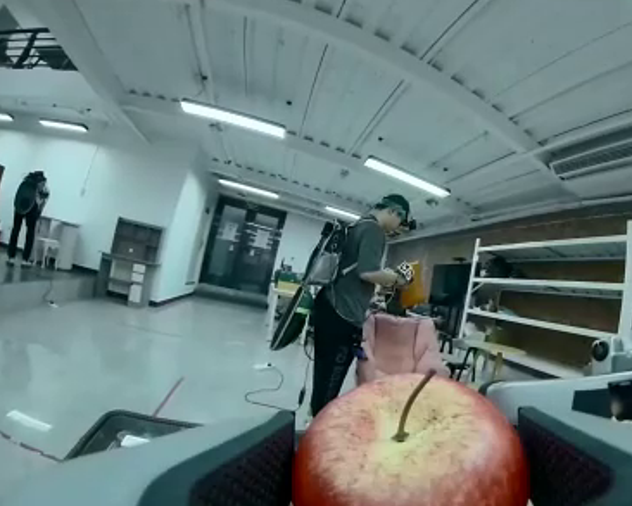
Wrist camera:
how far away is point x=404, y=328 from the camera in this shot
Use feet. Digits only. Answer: 6.8
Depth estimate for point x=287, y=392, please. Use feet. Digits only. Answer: 7.3
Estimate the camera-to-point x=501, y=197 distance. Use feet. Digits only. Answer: 11.3
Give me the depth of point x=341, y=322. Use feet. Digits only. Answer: 4.9
